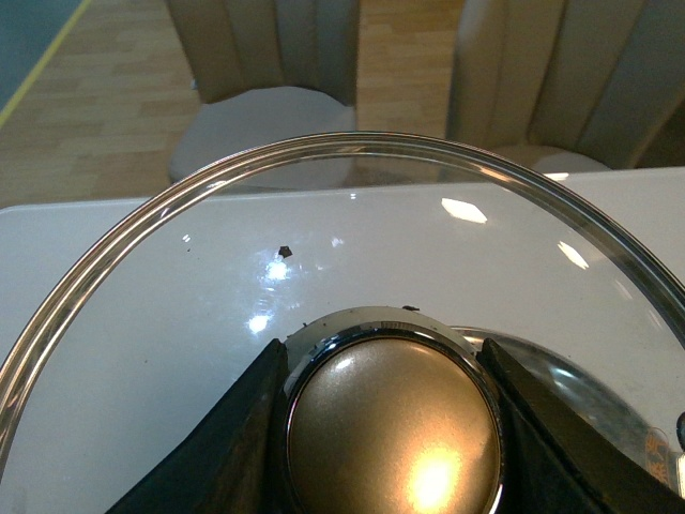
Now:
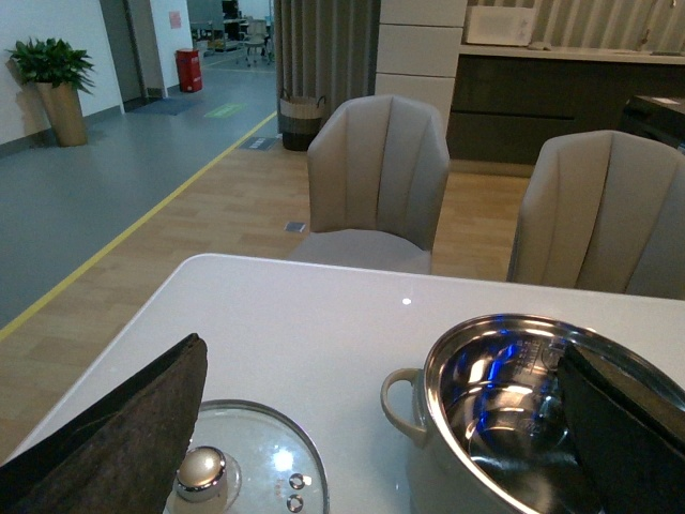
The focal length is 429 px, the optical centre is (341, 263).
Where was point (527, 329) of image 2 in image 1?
hidden
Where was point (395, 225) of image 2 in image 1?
[307, 76]
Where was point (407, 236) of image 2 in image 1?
[324, 88]
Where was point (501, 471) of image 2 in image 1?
out of view
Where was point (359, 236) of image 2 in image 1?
[264, 98]
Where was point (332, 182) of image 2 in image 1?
[211, 30]
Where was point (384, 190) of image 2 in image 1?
[284, 29]
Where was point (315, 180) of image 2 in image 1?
[186, 31]
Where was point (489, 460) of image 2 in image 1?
out of view
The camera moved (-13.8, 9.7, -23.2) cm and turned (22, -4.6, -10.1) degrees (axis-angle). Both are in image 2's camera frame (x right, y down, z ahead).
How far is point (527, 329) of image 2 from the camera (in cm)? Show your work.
Same point in image 1: hidden, so can't triangulate
Estimated depth ≈ 45.0 cm
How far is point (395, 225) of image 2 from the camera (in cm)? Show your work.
Same point in image 1: (307, 76)
Lens distortion: small
Without the rotation = (307, 76) rotated by (-22, 4.6, 10.1) degrees = (360, 251)
Shift in x = 360 − 395 = -35 px
Pixels from centre = 360 − 341 = 19 px
Depth = (focal length × move right − pixels from centre × move ahead) ÷ shift = (429 × (-13.8) − 19 × (-23.2)) ÷ (-35) = (-5920.2 − (-440.8)) ÷ (-35) = -5479.4 ÷ (-35) = 156.6 cm
